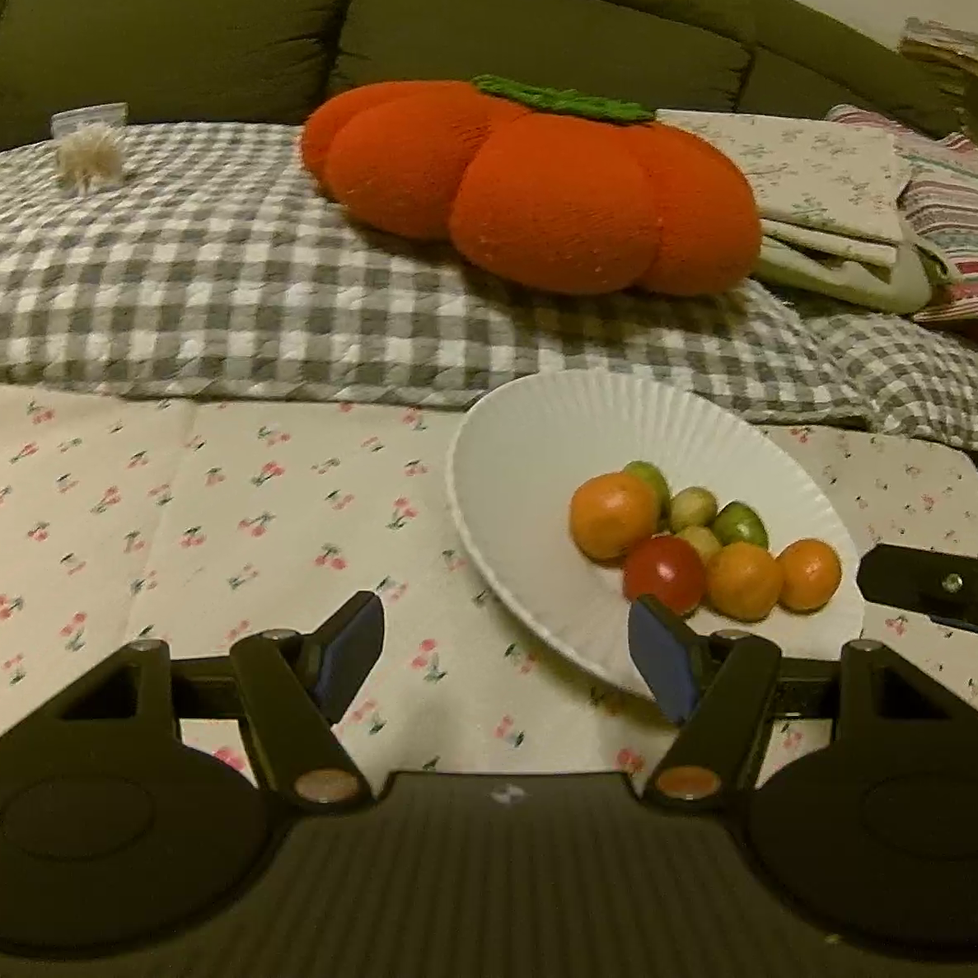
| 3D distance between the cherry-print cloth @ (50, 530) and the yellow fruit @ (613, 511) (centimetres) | 26 |
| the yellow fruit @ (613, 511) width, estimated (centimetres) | 4 |
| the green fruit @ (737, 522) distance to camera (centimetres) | 28 |
